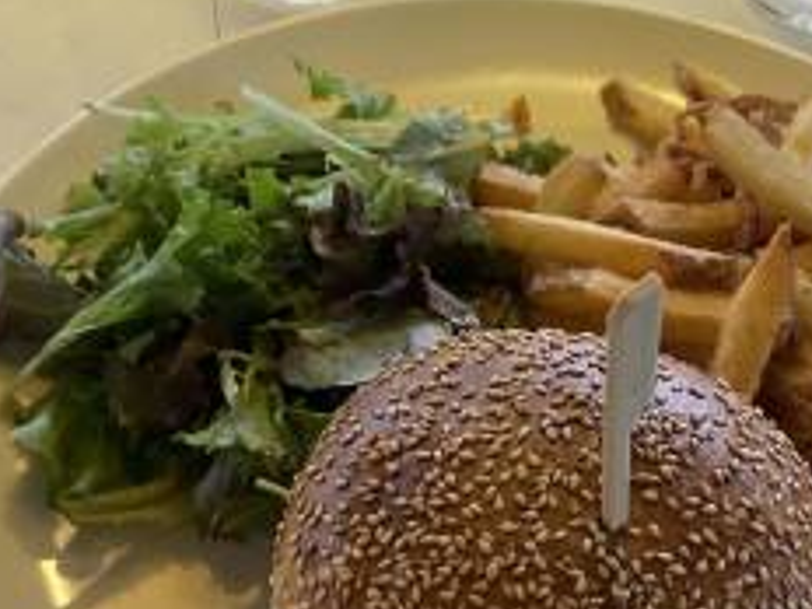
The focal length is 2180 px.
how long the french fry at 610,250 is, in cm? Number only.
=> 5.9
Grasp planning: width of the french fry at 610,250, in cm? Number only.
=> 0.9
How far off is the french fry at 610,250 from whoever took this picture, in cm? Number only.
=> 49.0
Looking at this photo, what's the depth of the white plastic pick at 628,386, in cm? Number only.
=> 36.6
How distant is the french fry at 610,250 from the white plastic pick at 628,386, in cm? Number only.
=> 12.8
